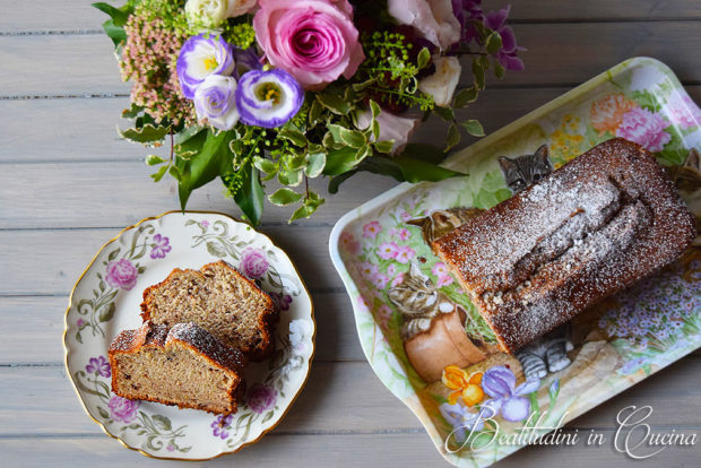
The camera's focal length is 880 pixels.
Q: What width must the gripper clear to close on the green leaf at (205, 162)?
A: ~40 mm
Q: For a two-finger grasp, how wide is the purple lisianthus flower at (268, 97)?
A: ~43 mm
Q: Compute the real length of the slice of banana bread at (176, 367).
A: ~119 mm
Q: Which of the slice of banana bread at (176, 367) or the purple lisianthus flower at (268, 97) is the shorter distance from the camera?
A: the purple lisianthus flower
